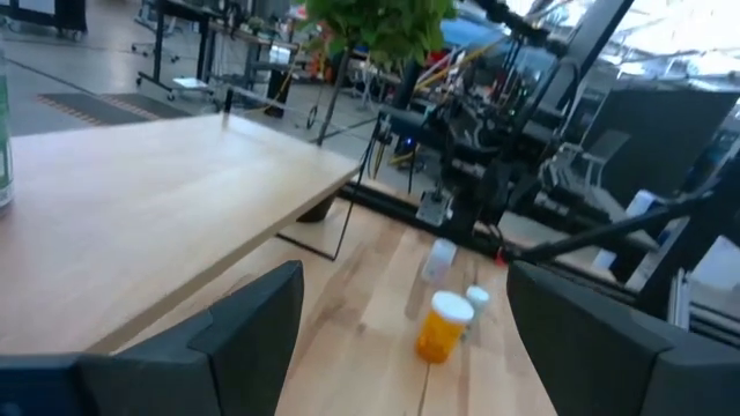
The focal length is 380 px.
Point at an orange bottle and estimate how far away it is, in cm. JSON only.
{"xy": [451, 313], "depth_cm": 37.7}
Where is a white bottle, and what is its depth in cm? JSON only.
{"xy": [437, 265], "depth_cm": 55.0}
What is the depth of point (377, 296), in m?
0.478
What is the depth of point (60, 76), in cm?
322.4
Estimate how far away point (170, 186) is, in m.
0.266
